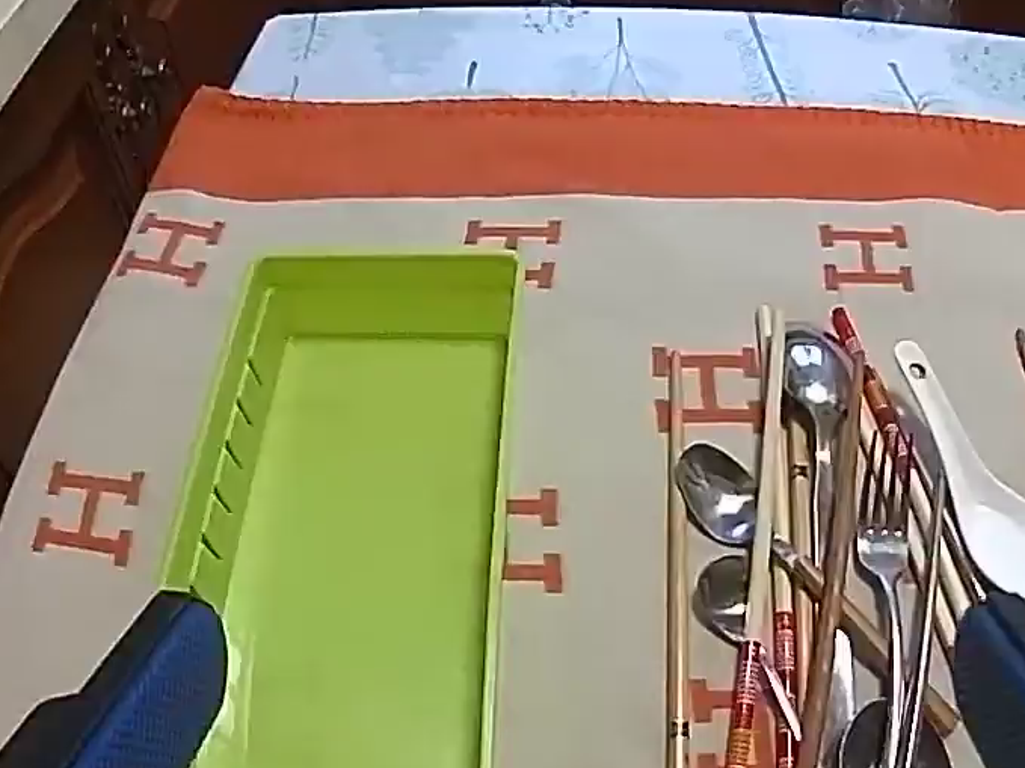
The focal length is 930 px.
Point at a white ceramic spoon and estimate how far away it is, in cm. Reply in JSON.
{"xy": [1013, 545], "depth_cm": 33.3}
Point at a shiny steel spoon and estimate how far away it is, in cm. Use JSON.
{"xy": [720, 491], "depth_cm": 35.3}
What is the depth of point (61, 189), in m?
0.548
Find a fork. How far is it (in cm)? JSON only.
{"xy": [880, 545], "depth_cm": 33.8}
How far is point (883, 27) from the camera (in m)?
0.603
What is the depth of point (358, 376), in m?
0.393
